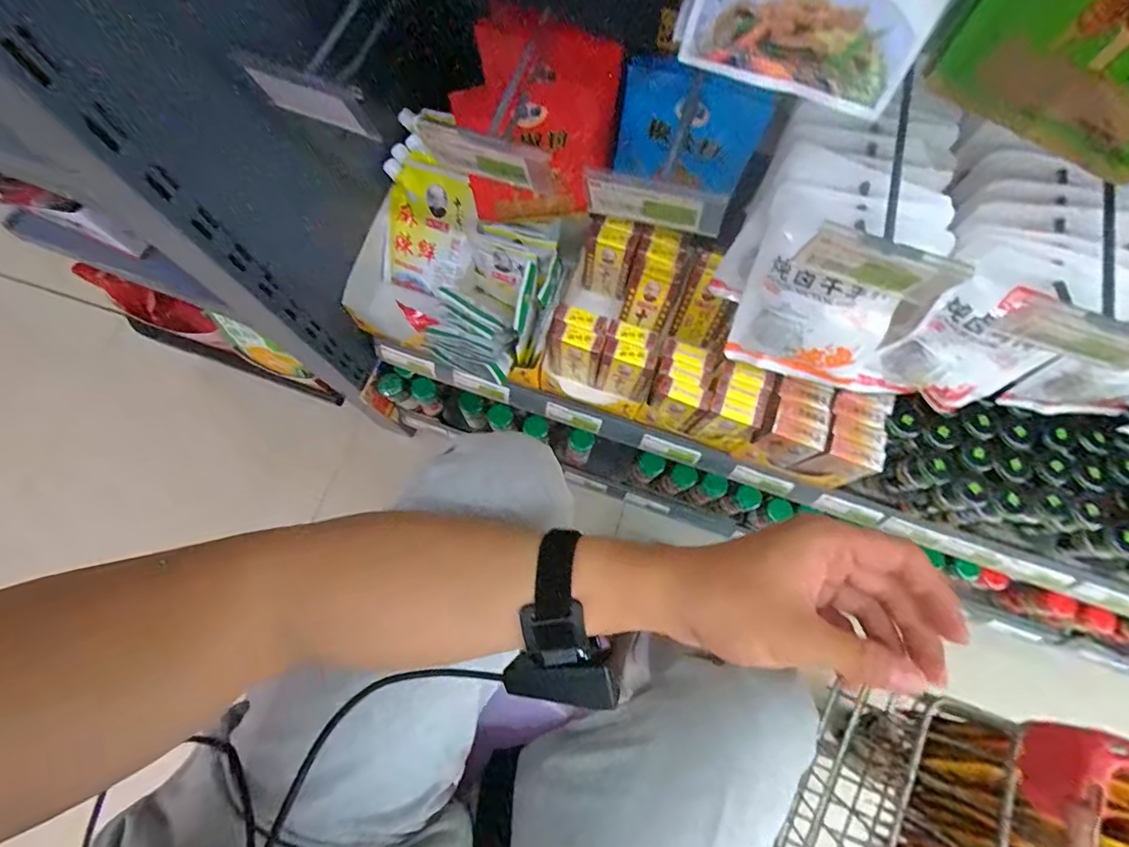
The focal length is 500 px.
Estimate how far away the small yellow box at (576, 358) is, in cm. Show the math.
Opposite edges: (580, 328), (568, 379)
Real size ≈ 6.5 cm
Apparent size = √((580 - 568)² + (379 - 328)²) = 52 px
Distance from the camera = focal length · real size / apparent size = 500 · 6.5 / 52 = 62.5 cm
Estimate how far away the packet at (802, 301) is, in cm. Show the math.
Opposite edges: (819, 190), (819, 383)
Real size ≈ 16.3 cm
Apparent size = 383 - 190 = 193 px
Distance from the camera = focal length · real size / apparent size = 500 · 16.3 / 193 = 42.2 cm
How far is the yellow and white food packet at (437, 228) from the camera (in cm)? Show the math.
Opposite edges: (433, 165), (433, 295)
Real size ≈ 16.7 cm
Apparent size = 295 - 165 = 130 px
Distance from the camera = focal length · real size / apparent size = 500 · 16.7 / 130 = 64.2 cm
